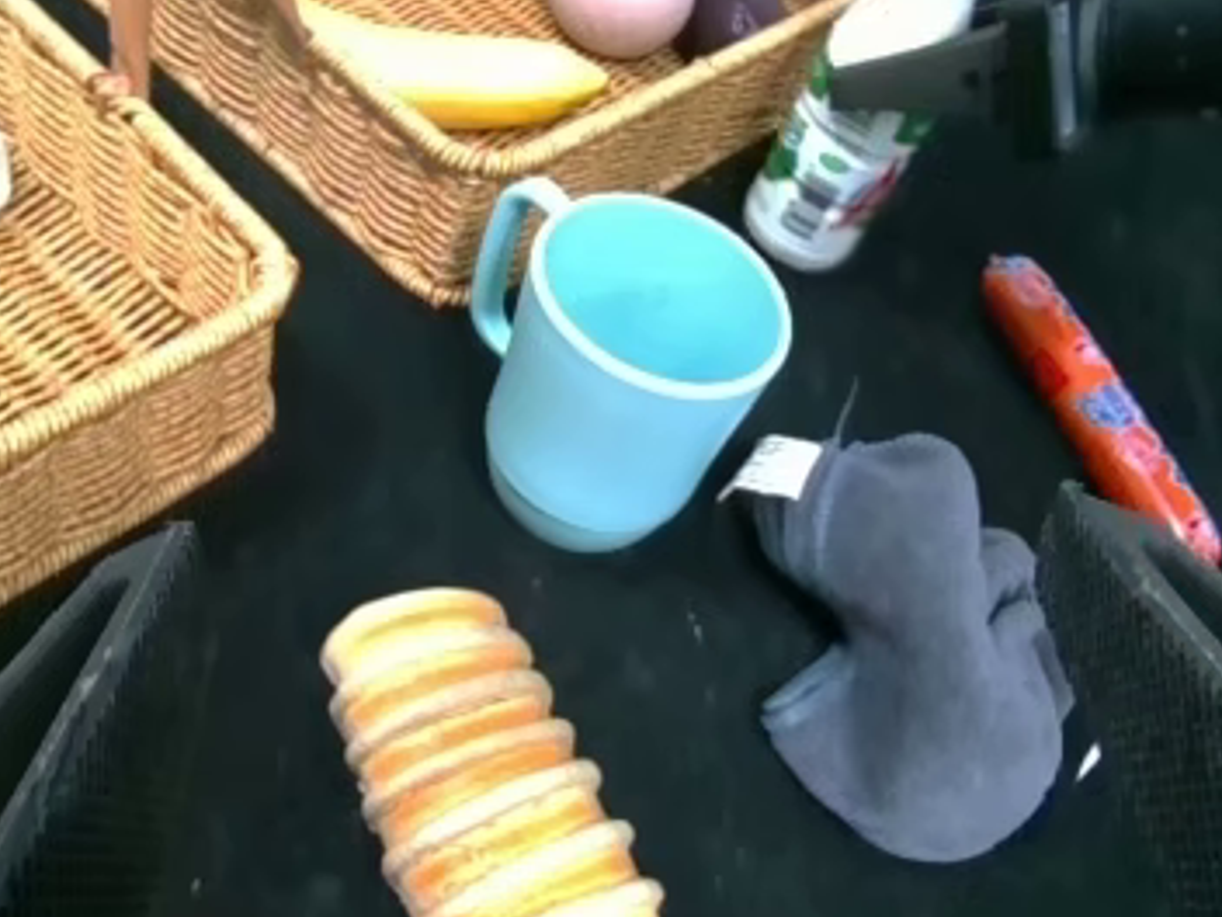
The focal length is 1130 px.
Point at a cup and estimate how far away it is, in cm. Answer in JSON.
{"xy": [637, 401], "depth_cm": 31.2}
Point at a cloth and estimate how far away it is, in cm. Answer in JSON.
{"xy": [914, 724], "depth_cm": 34.5}
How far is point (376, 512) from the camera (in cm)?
37.2
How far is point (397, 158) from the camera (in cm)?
39.7
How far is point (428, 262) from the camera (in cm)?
41.7
